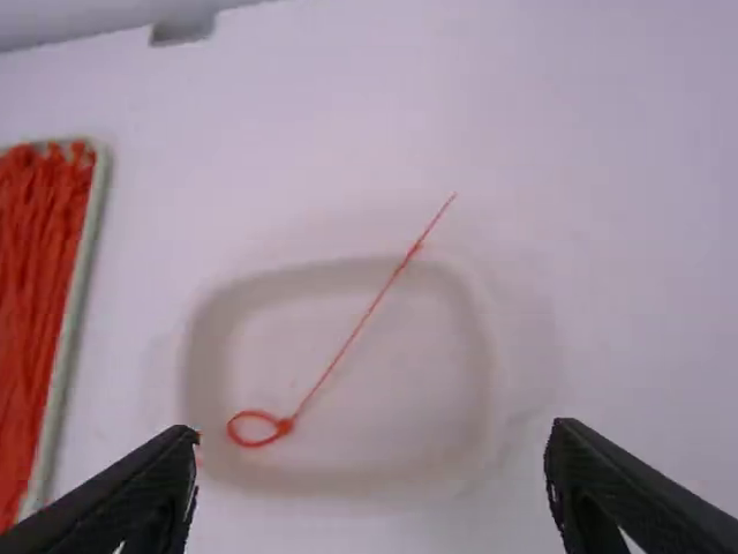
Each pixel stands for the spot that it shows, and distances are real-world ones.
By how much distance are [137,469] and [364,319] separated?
0.23 meters

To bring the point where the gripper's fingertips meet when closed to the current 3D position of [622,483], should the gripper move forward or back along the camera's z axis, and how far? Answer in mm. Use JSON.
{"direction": "back", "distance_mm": 27}

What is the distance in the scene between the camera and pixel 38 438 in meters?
0.31

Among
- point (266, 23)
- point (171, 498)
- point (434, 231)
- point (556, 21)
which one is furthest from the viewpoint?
point (266, 23)

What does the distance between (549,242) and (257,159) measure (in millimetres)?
229

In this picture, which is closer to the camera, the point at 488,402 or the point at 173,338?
the point at 488,402

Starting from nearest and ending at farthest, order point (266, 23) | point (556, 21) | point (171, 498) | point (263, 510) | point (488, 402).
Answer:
point (171, 498) → point (488, 402) → point (263, 510) → point (556, 21) → point (266, 23)

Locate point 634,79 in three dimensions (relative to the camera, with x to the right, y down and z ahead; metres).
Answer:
(0.190, -0.146, 0.321)

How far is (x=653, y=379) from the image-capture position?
259mm

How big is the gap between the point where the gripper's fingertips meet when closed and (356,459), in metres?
0.19

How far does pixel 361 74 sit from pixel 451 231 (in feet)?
0.52

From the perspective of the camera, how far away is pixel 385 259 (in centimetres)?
27.8

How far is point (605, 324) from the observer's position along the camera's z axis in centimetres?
27.3

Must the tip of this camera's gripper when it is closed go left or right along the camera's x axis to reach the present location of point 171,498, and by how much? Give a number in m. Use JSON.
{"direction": "left", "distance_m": 0.038}

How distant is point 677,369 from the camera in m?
0.26

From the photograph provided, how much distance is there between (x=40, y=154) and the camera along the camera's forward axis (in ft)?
1.30

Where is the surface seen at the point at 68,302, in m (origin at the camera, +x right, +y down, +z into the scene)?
(-0.228, 0.016, 0.339)

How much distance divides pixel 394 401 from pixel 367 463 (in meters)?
0.04

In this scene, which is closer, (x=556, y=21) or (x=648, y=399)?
(x=648, y=399)

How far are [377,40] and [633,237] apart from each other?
25.4cm

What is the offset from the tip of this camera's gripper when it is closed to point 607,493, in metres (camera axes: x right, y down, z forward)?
(0.038, -0.001, -0.023)

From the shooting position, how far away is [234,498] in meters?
0.25

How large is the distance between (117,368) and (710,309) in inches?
15.49

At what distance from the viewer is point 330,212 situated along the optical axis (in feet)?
1.09

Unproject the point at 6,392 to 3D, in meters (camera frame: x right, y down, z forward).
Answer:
(-0.266, 0.081, 0.327)

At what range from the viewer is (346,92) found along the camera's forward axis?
36.5 centimetres

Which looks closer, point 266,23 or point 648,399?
point 648,399
